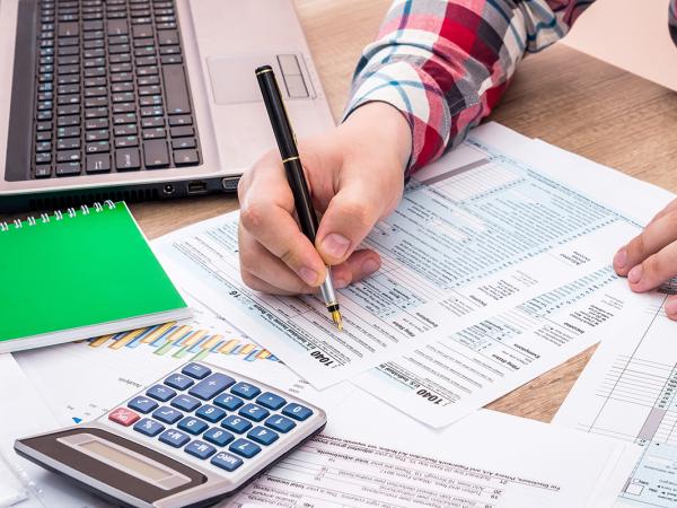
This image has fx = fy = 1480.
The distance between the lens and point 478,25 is 0.930 m.
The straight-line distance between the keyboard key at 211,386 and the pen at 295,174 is 0.130 m.
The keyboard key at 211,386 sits 0.687 m from the camera.
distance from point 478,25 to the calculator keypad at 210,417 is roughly 0.369 m
